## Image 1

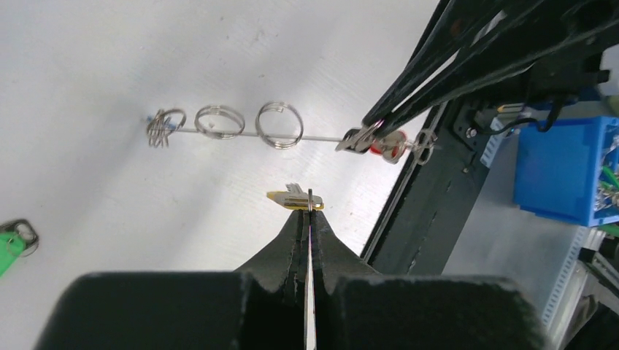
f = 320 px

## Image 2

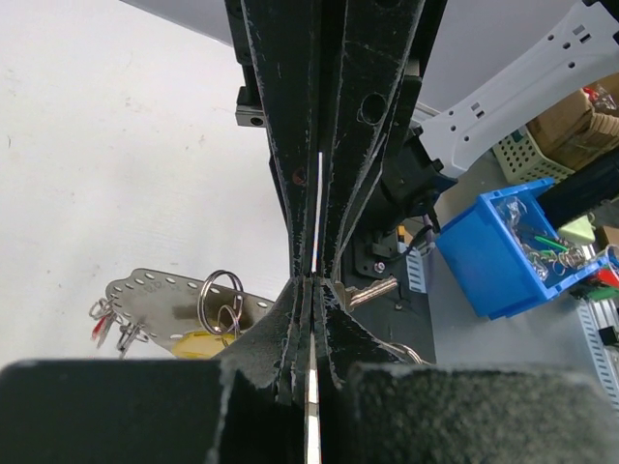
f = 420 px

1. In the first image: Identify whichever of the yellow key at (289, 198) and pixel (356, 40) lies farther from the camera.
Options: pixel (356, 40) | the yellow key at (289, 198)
pixel (356, 40)
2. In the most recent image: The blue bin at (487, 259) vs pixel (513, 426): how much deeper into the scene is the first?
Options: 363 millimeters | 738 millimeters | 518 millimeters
518 millimeters
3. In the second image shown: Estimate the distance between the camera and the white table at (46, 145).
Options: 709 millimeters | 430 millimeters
430 millimeters
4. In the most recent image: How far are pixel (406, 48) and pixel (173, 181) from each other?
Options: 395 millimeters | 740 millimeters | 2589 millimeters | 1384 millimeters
395 millimeters
